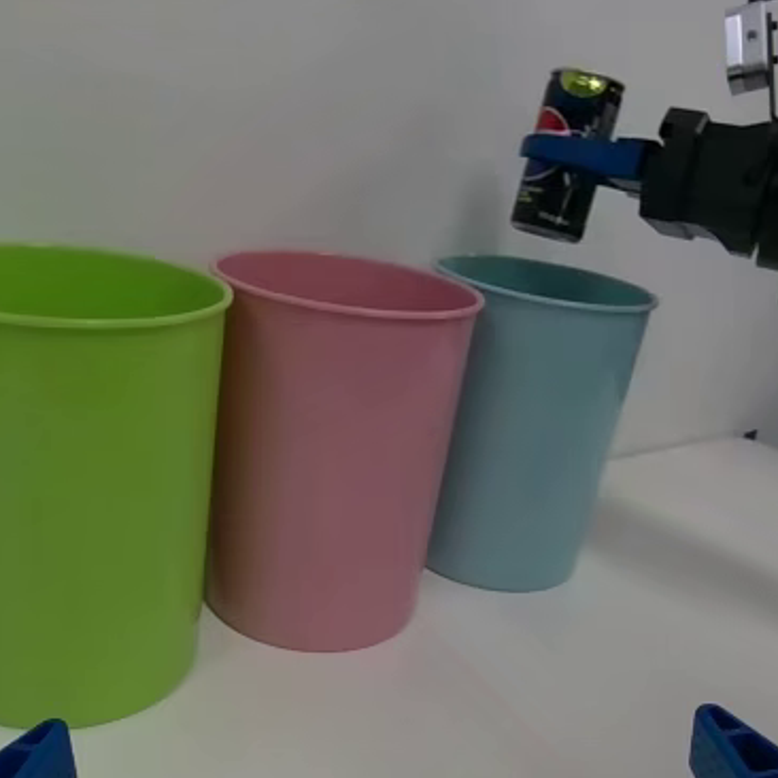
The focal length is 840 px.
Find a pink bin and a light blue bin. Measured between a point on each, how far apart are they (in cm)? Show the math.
Pink bin: at (334, 409), depth ≈ 44.5 cm
Light blue bin: at (547, 377), depth ≈ 53.5 cm
Offset across the image ≈ 13.4 cm
Depth offset = 53.5 − 44.5 = 9.0 cm
Total distance = √(offset across the image² + depth offset²) = √(13.4² + 9.0²) = 16.1 cm
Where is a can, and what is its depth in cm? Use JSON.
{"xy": [547, 203], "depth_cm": 52.2}
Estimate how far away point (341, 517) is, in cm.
47.5
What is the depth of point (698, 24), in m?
0.731
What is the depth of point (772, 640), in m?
0.584
